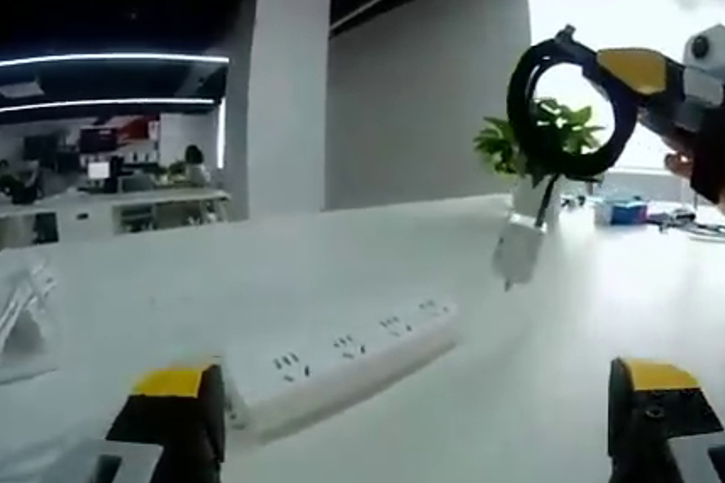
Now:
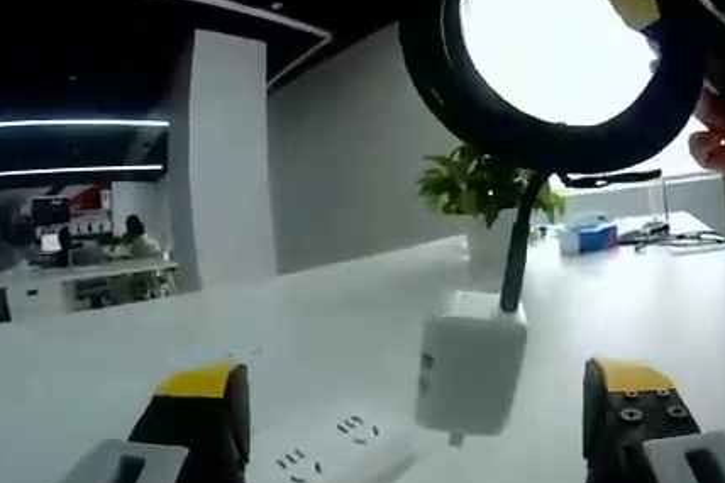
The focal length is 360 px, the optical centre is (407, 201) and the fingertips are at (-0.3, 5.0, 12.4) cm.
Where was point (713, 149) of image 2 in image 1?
[678, 165]
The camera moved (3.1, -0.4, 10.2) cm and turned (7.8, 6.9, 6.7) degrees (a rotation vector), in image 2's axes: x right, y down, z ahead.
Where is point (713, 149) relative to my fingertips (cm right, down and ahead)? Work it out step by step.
Match in image 1: (678, 165)
Lens distortion: too large to triangulate
Depth ~ 14.1 cm
Right of the camera ~ 16.7 cm
Down from the camera ~ -2.8 cm
Offset = (right, down, depth) - fingertips = (16.7, -2.8, 14.1) - (-0.3, 5.0, 12.4) = (17.0, -7.8, 1.7) cm
Is that point where the fingertips would close? no
